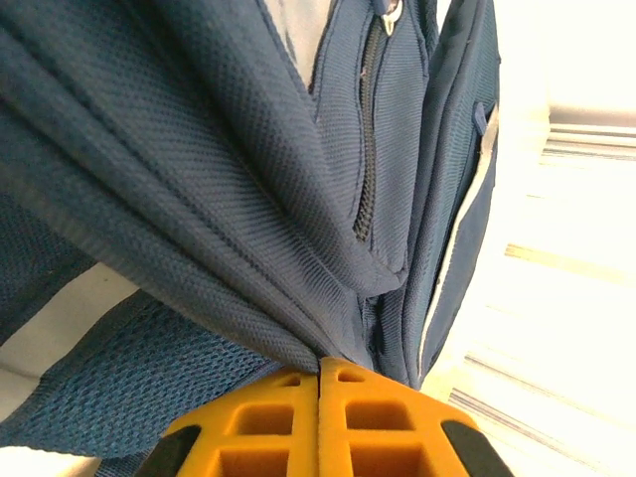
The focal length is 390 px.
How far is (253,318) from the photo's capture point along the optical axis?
0.233 ft

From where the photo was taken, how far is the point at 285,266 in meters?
0.081

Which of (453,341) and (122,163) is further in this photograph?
(453,341)

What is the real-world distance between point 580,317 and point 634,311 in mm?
74

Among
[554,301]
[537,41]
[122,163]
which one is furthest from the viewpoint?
[554,301]

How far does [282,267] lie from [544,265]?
0.775 m

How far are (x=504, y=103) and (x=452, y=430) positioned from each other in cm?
54.2

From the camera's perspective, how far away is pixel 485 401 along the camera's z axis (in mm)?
690

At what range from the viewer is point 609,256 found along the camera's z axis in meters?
0.668

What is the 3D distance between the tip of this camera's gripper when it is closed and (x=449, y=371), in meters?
0.597

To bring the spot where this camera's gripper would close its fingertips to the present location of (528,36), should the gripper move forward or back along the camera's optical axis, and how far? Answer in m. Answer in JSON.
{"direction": "forward", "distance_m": 0.417}

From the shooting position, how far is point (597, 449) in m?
0.589

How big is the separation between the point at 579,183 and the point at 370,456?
33.52 inches

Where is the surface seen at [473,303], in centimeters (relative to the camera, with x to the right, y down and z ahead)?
(25.8, 10.9, 62.3)

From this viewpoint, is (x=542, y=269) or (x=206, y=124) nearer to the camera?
(x=206, y=124)

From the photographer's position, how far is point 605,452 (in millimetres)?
583

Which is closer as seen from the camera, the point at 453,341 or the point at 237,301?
the point at 237,301

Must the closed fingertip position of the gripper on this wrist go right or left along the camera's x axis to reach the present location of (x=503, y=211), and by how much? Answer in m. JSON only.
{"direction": "right", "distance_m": 0.303}

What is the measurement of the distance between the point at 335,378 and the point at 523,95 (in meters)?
0.608

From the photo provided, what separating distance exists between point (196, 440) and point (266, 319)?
23mm

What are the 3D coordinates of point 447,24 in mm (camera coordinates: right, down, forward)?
(74, -118, 213)

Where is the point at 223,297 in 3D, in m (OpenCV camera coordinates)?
(-0.015, 0.010, 0.066)

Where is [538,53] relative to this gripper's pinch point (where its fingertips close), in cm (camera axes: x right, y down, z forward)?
(32.7, -30.1, 46.6)

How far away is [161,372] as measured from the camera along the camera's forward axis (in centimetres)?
9.4

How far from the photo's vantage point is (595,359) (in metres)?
0.628

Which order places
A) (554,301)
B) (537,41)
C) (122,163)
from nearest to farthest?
(122,163), (537,41), (554,301)

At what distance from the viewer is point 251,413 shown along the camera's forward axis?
0.072 metres
